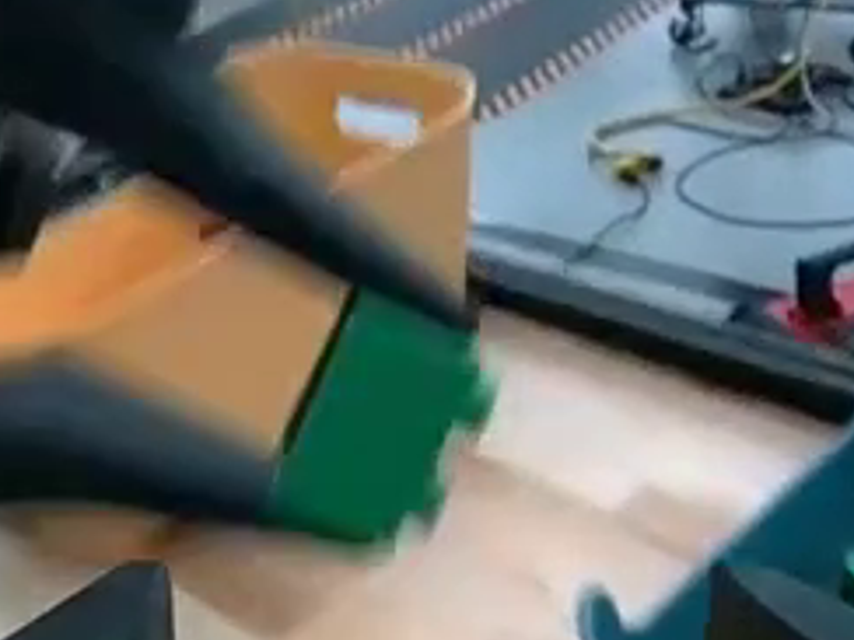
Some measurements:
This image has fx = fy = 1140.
The physical width of the green block @ (400, 393) comes out to 0.020 m.
In camera coordinates, the green block @ (400, 393) has a depth of 0.155 m.
From one end to the other, the green block @ (400, 393) is roughly 0.033 m.
